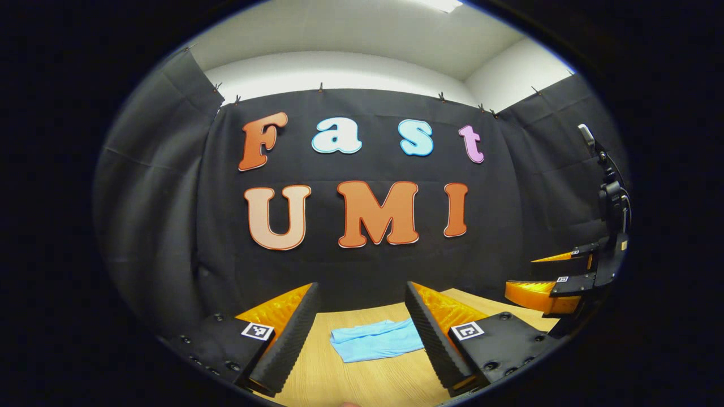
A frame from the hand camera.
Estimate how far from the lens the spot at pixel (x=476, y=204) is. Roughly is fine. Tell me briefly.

Maybe 94 cm.

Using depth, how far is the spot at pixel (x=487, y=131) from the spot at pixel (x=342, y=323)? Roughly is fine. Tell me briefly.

~172 cm

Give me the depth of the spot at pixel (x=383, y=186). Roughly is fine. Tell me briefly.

About 82 cm.

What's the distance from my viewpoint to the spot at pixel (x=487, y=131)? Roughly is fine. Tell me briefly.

106 cm, roughly.

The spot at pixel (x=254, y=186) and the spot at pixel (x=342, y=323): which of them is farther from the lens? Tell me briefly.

The spot at pixel (x=254, y=186) is farther.

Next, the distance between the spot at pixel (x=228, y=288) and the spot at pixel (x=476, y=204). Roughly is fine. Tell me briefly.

It's about 147 cm.

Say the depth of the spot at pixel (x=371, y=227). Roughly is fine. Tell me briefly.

The camera is 78 cm from the spot at pixel (x=371, y=227).

